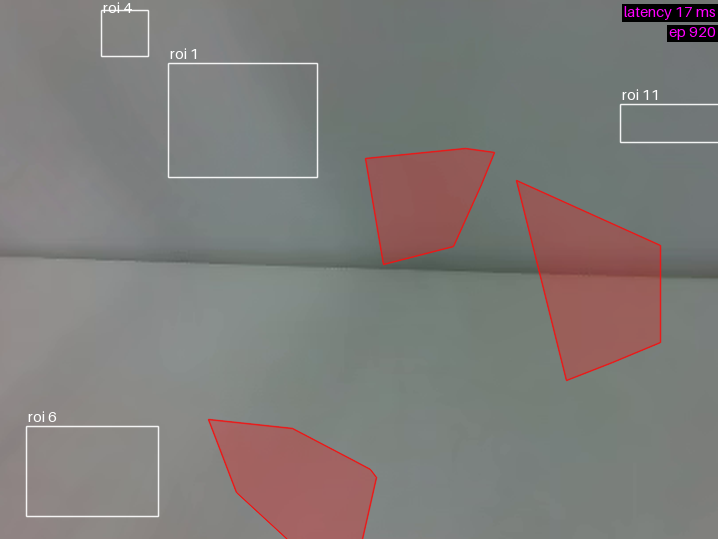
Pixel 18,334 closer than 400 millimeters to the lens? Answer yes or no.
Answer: No.
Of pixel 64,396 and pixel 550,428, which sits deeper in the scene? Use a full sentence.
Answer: Seen from the camera, of pixel 64,396 and pixel 550,428 the further one is pixel 64,396.
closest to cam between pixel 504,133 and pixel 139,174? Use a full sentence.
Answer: Between pixel 504,133 and pixel 139,174, the one closer to the camera is pixel 504,133.
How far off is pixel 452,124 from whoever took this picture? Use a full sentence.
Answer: From the look of it, pixel 452,124 is 485 millimeters from the camera.
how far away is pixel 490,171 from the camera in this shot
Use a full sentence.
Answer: The distance from the camera to pixel 490,171 comes out to 493 millimeters.
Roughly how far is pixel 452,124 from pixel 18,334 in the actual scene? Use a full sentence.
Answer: The estimated distance from pixel 18,334 to pixel 452,124 is 368 millimeters.
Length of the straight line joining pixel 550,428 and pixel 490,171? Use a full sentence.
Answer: Between pixel 550,428 and pixel 490,171, the distance is 130 millimeters.
